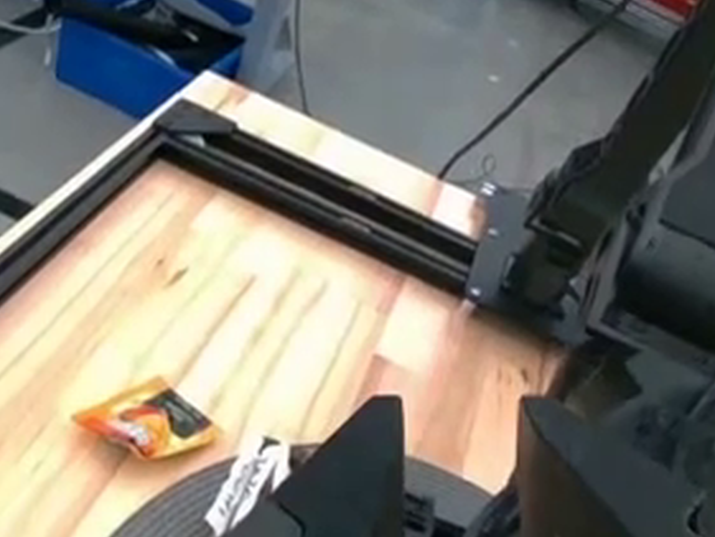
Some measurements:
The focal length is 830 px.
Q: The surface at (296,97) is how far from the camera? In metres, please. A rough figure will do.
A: ~2.62m.
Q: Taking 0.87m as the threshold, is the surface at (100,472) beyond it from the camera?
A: No.
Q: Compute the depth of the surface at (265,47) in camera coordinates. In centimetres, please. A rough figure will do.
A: ~238cm.
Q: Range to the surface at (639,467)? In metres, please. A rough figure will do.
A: ~0.08m.
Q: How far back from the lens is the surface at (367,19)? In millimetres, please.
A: ~3386mm.
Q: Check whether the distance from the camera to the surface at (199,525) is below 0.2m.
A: No.
